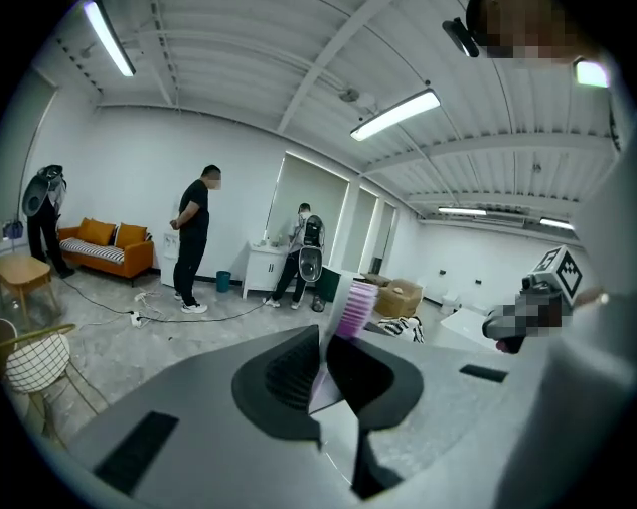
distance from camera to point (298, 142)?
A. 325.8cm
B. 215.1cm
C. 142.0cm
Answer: B
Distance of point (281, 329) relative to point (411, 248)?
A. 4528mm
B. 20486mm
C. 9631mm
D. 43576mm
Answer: A
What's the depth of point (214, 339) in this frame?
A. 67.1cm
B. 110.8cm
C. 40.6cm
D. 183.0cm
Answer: B
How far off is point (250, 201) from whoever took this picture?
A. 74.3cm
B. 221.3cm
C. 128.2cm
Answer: B
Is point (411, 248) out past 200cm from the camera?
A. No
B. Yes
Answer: B
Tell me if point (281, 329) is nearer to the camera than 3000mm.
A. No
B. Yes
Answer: B
